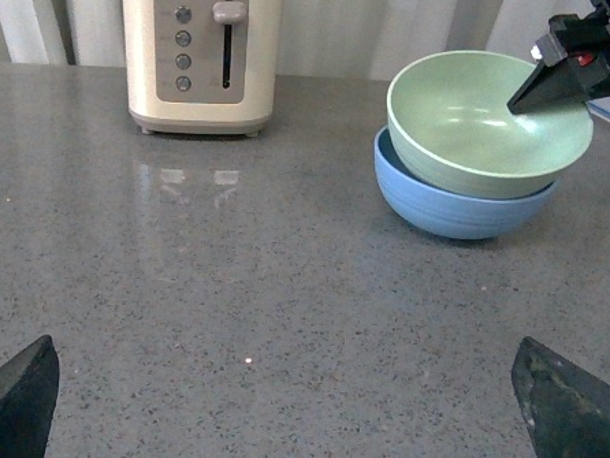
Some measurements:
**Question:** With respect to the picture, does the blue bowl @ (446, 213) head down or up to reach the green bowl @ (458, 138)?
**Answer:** up

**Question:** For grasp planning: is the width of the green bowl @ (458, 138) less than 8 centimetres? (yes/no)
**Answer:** no

